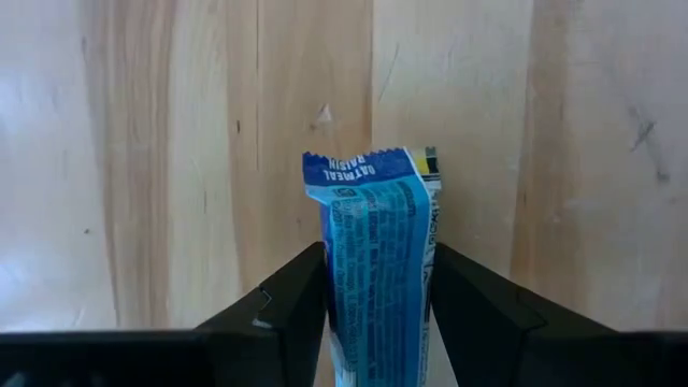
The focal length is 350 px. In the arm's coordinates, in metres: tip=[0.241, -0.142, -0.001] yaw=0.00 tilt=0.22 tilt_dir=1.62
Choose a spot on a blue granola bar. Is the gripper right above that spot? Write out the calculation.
Blue granola bar: pixel (375, 258)
Spot straight below the gripper: (379, 257)
Offset right in the image ≈ -0.002 m
Offset up in the image ≈ 0.007 m
Image right, in the arm's axes = (cos(yaw), sin(yaw)) = (cos(0.00), sin(0.00)) = (1.000, 0.000)
Image up, in the arm's axes = (-sin(yaw), cos(yaw)) = (0.000, 1.000)
Move = offset right × image right + offset up × image up = -0.002 × (1.000, 0.000) + 0.007 × (0.000, 1.000) = (-0.002, 0.007) m
Goal = tip + move = (0.241, -0.142) + (-0.002, 0.007) = (0.239, -0.135) m
Length of the move = √((-0.002)² + 0.007²) = 0.007 m
Lined up (within 0.02 m)? 0.007 < 0.02, so yes
